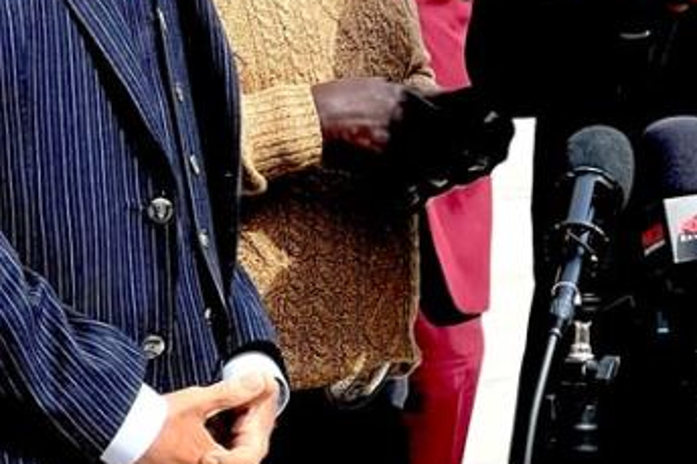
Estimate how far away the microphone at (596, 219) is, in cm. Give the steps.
Edges: (599, 125), (561, 340)
Physical size across the line of sight ≈ 25.0 cm
Size in pixels = √((599 - 561)² + (340 - 125)²) = 218 px
Focal length ≈ 2870 px
Distance = focal length · physical size / size in pixels = 2870 · 25.0 / 218 = 329.1 cm
